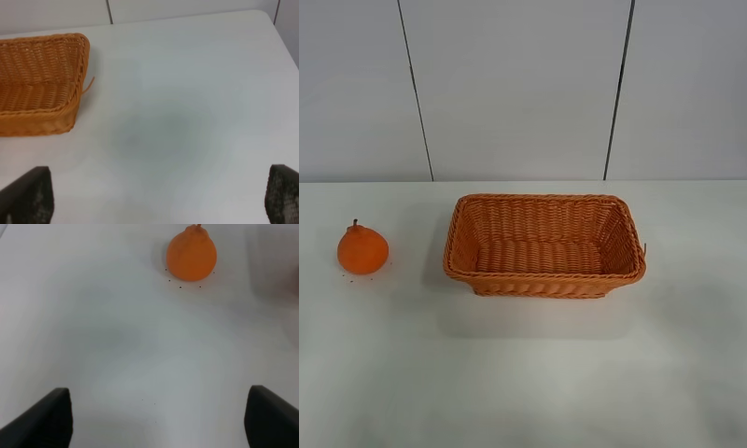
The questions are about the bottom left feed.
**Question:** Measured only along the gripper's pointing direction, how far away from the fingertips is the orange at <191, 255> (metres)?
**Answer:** 0.341 m

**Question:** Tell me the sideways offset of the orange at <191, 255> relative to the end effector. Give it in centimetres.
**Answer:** 5.9 cm right

